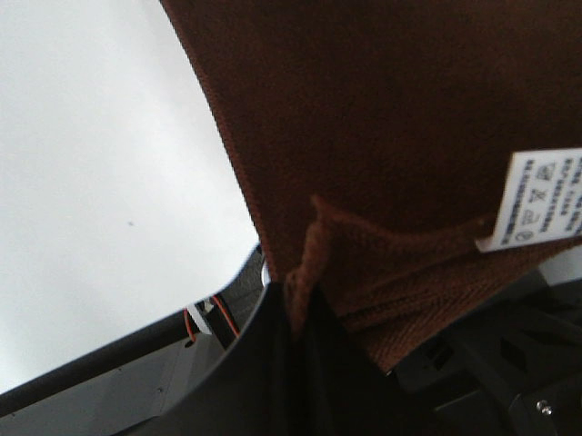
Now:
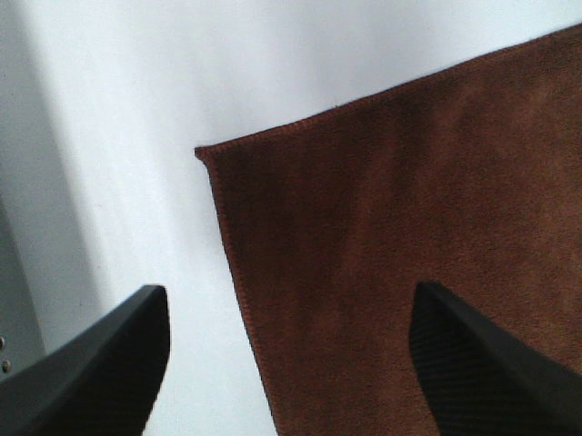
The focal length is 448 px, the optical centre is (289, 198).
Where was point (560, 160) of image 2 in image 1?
out of view
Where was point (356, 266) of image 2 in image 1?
out of view
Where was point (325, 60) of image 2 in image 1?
out of view
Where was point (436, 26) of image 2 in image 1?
out of view
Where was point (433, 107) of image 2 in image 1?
out of view
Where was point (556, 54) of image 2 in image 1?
out of view
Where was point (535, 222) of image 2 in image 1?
out of view
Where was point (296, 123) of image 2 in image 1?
out of view
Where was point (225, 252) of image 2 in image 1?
out of view
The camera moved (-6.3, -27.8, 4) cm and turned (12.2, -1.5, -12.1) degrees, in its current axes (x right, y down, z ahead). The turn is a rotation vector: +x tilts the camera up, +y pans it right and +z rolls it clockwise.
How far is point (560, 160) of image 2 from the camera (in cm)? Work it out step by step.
In image 1: out of view, so can't triangulate
Depth by eye ≈ 22.1 cm
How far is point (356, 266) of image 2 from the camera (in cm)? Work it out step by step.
In image 1: out of view, so can't triangulate
Depth by eye ≈ 22.7 cm
